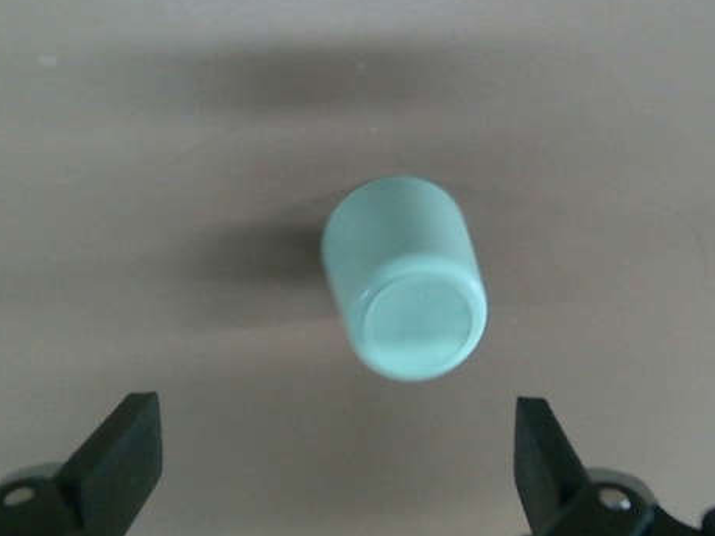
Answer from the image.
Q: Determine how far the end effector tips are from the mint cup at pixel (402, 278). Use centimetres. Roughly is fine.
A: 8 centimetres
